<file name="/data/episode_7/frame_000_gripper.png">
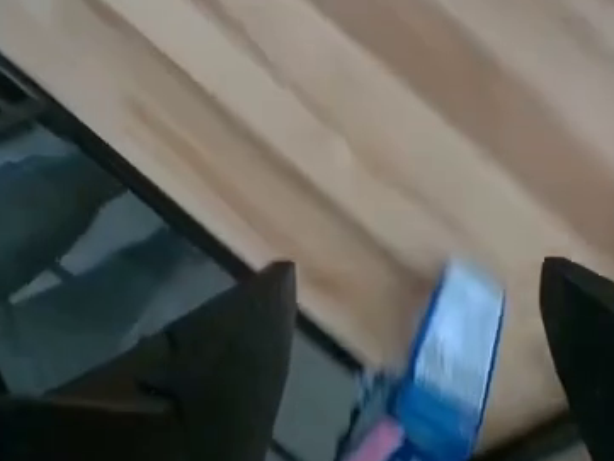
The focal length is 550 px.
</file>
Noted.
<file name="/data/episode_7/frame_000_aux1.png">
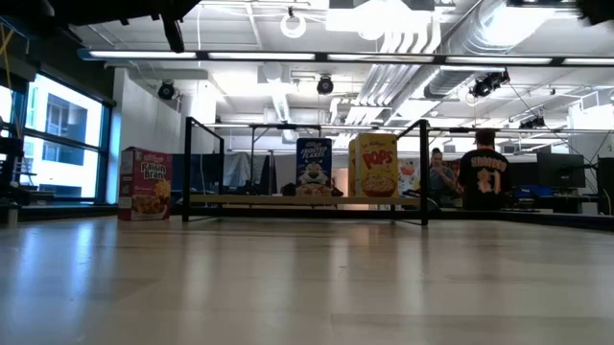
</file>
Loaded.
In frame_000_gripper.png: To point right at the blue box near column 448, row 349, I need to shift 33 millimeters right and 122 millimeters down.
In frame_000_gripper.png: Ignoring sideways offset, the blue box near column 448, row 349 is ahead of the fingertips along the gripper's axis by 142 millimeters.
